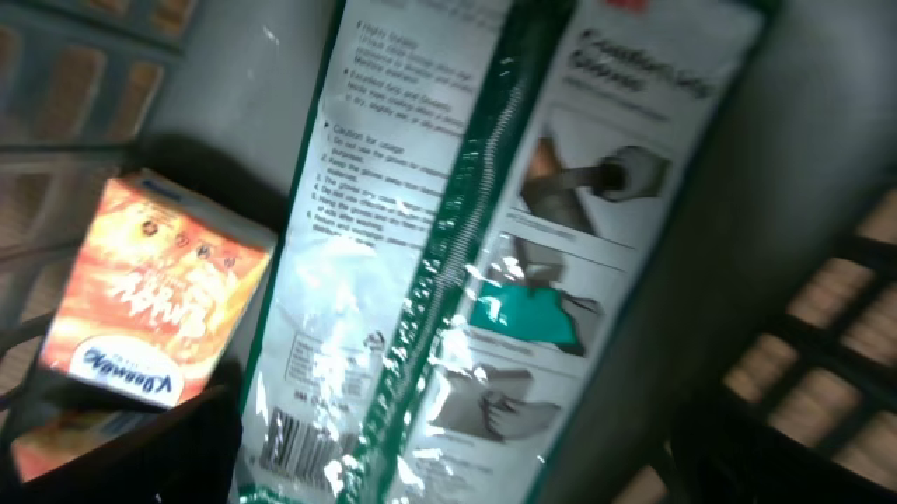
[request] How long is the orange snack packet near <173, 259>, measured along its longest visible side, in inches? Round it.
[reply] 3
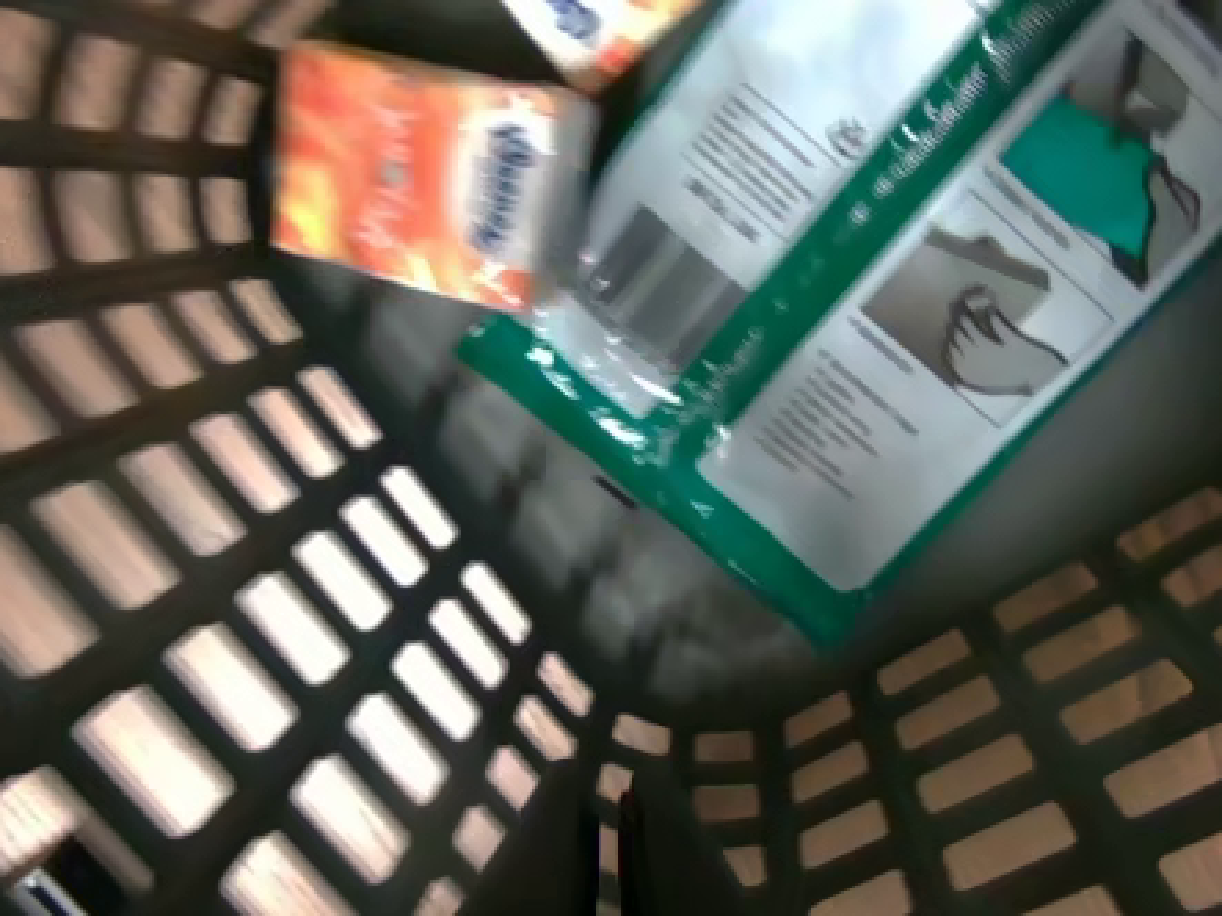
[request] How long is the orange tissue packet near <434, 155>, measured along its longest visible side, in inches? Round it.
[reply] 3
